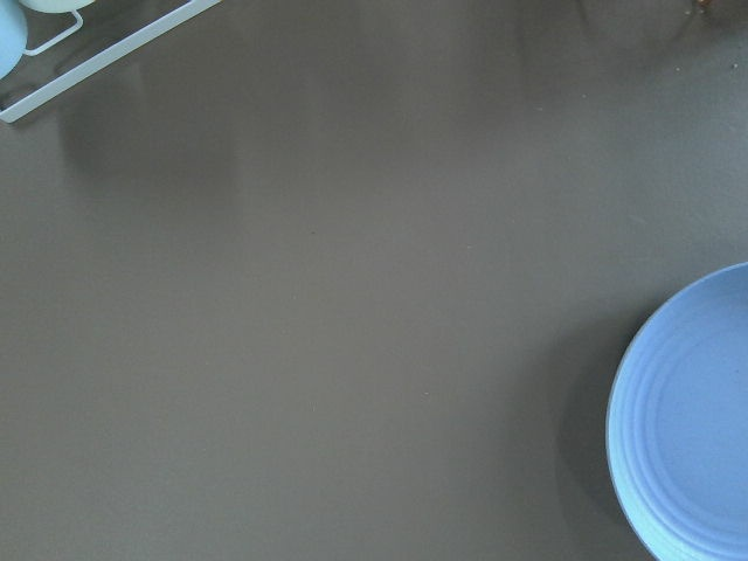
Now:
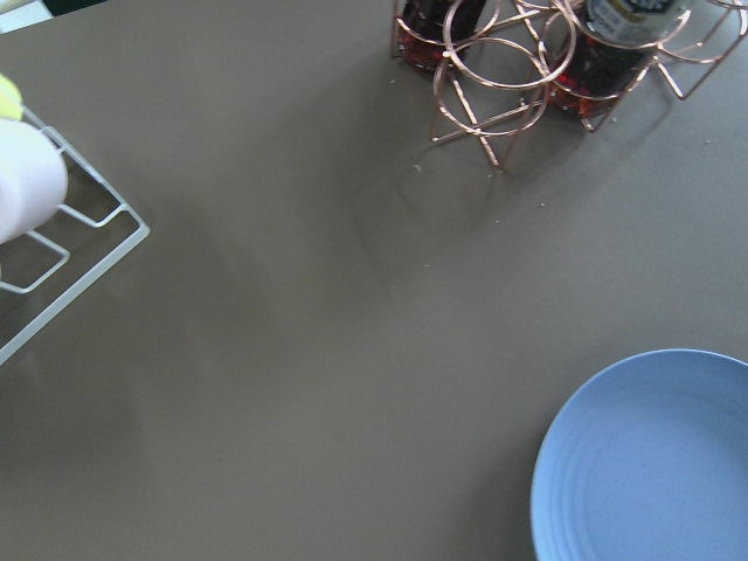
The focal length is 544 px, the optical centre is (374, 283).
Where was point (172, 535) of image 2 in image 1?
[246, 288]
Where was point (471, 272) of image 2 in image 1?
[628, 118]
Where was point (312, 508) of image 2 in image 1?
[389, 306]
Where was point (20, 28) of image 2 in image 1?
out of view
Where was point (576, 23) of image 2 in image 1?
out of view
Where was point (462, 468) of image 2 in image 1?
[548, 314]
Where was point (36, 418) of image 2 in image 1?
[132, 134]
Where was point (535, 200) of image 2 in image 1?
[729, 58]
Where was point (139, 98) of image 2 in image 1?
out of view
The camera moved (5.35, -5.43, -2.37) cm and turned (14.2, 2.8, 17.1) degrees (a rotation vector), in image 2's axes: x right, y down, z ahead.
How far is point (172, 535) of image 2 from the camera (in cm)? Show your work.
In image 1: (246, 288)
Lens distortion: small
Without the rotation = (246, 288) rotated by (-14.2, -2.8, -17.1) degrees = (240, 469)
Parallax in x = 240 − 172 = 68 px
Pixels from centre = 240 − 374 = -134 px
Depth = (focal length × move right − pixels from centre × move ahead) / parallax = (544 × 5.35 − (-134) × (-2.37)) / 68 = (2910.4 − 317.58) / 68 = 2592.82 / 68 = 38.1 cm
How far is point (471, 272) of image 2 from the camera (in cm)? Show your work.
In image 1: (628, 118)
Lens distortion: small
Without the rotation = (628, 118) rotated by (-14.2, -2.8, -17.1) degrees = (548, 200)
Parallax in x = 548 − 471 = 77 px
Pixels from centre = 548 − 374 = 174 px
Depth = (focal length × move right − pixels from centre × move ahead) / parallax = (544 × 5.35 − 174 × (-2.37)) / 77 = (2910.4 − (-412.38)) / 77 = 3322.78 / 77 = 43.2 cm
